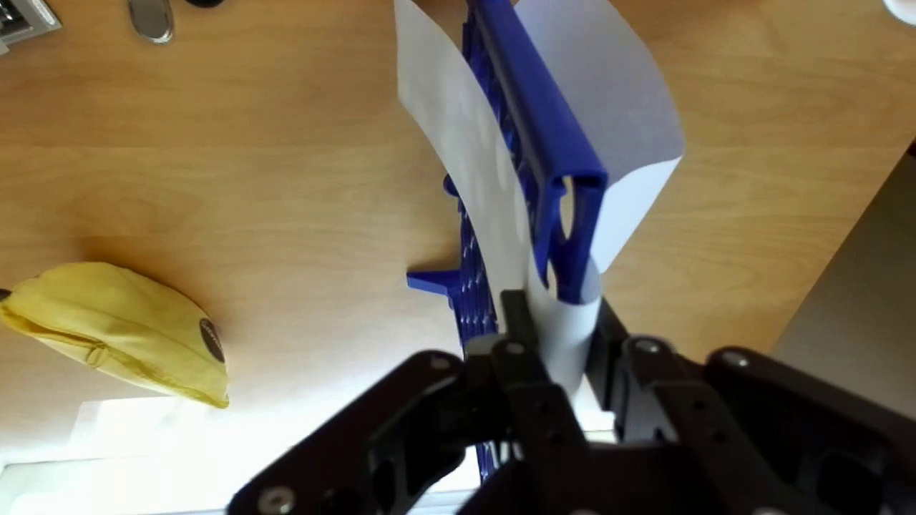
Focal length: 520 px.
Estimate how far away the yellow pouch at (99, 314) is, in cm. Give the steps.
Real size ≈ 17.9 cm
Edges: (23, 282), (225, 367)
Size in the image = √((225 − 23)² + (367 − 282)²) = 219 px
Depth = focal length × real size / size in the image = 520 × 17.9 / 219 = 42.5 cm
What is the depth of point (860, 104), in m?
0.398
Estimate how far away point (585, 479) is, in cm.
7.6
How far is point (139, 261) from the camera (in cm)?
44.7
